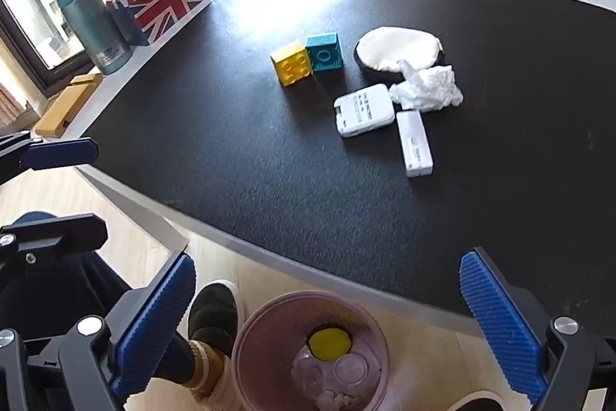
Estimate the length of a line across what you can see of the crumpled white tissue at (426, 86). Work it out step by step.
Actual size ≈ 3.5 cm
Endpoints: (424, 112), (428, 68)
Apparent size = √((428 − 424)² + (112 − 68)²) = 44 px
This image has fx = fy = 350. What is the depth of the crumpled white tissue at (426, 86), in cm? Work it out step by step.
Distance = focal length × actual size ÷ apparent size = 350 × 3.5 ÷ 44 = 27.8 cm
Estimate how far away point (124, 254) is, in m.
0.808
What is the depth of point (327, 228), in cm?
23.6
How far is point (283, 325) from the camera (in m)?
0.494
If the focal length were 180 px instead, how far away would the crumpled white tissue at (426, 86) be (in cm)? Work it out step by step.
Distance = focal length × actual size ÷ apparent size = 180 × 3.5 ÷ 44 = 14.3 cm
